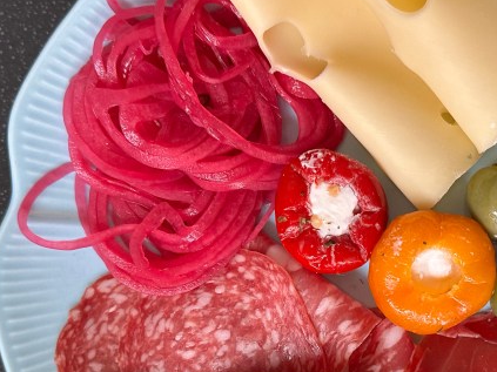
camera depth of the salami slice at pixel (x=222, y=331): 12.0 in
